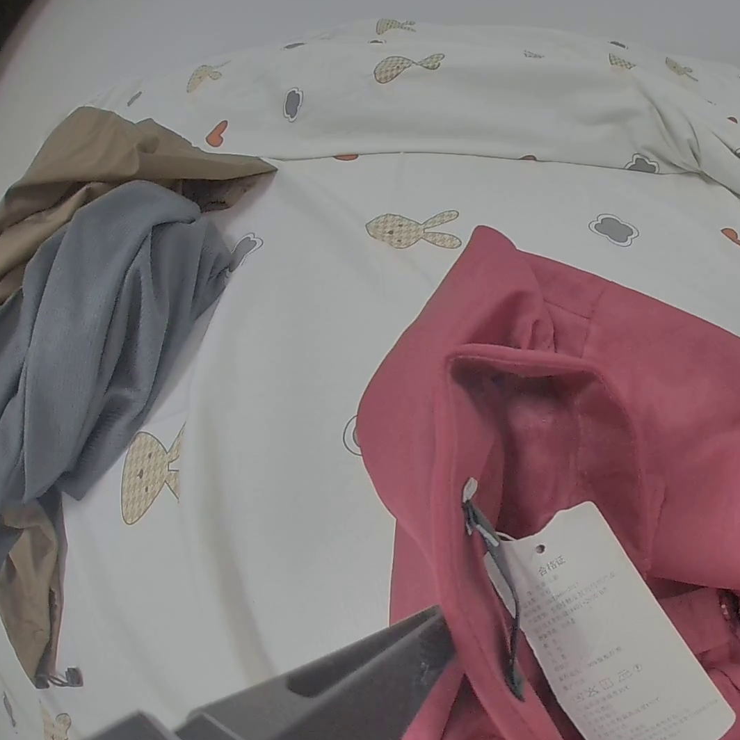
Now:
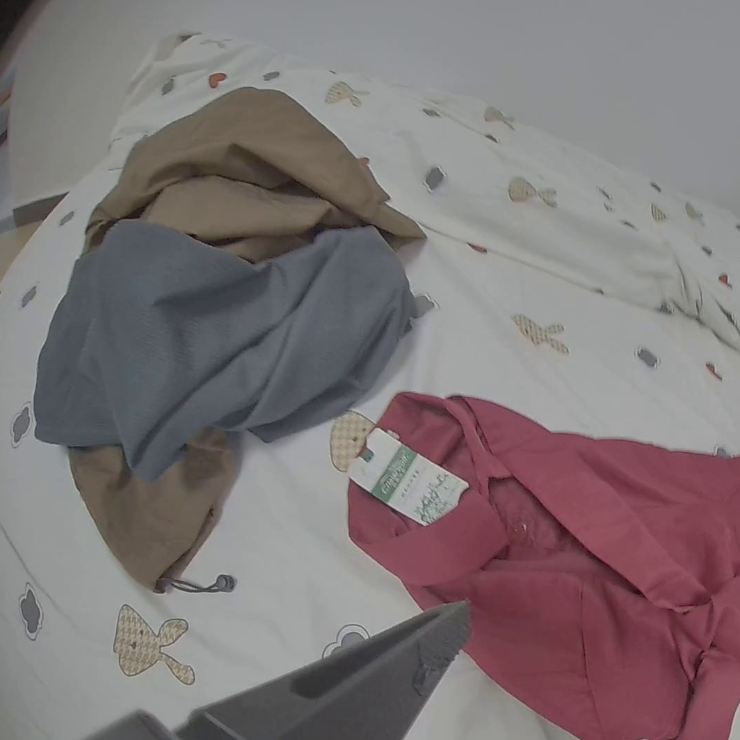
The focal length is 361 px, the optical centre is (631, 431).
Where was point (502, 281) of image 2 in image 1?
[369, 181]
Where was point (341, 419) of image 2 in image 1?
[132, 447]
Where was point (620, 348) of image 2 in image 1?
[562, 222]
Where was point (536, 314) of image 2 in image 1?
[414, 206]
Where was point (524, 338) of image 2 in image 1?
[383, 243]
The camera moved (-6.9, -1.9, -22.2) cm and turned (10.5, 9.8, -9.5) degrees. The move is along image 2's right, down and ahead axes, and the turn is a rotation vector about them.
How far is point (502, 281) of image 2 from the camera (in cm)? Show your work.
In image 1: (369, 181)
Lens distortion: too large to triangulate
Estimated depth ~ 47.4 cm
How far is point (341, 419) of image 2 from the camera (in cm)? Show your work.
In image 1: (132, 447)
Lens distortion: too large to triangulate
Estimated depth ~ 27.1 cm
